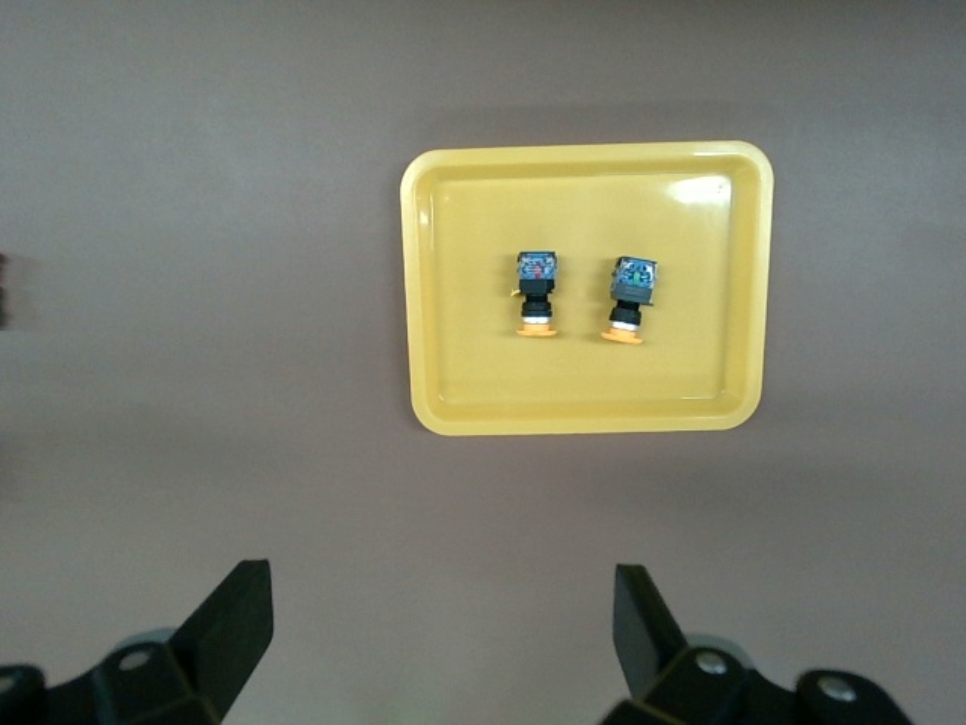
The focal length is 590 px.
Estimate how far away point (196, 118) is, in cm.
54.1
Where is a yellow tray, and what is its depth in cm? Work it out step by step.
Pixel: (679, 204)
Opposite edges: (407, 294), (766, 284)
Size in the image = sqrt((766 - 407)^2 + (294 - 284)^2) = 359 px
Real size ≈ 32.9 cm
Distance from the camera = focal length * real size / size in the image = 590 * 32.9 / 359 = 54.1 cm
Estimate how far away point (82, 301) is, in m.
0.576
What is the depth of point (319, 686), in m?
0.646
